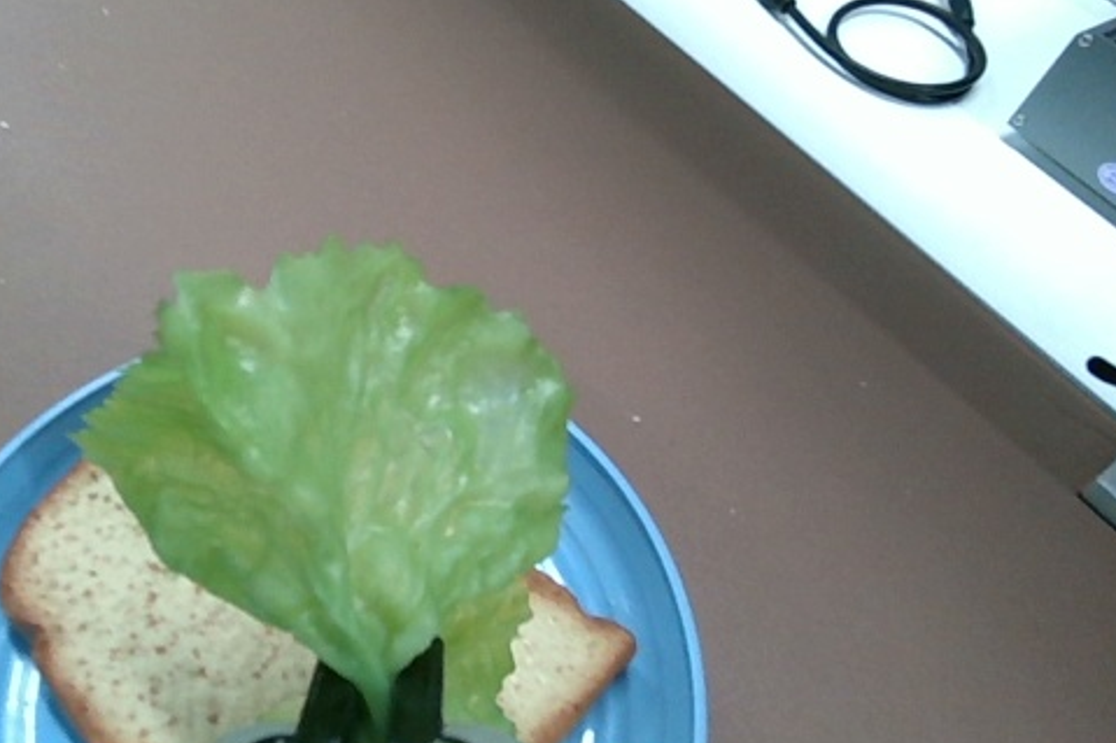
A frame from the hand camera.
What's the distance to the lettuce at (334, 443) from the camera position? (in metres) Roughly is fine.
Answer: 0.15 m
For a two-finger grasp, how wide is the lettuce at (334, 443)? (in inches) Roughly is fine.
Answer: 3 in
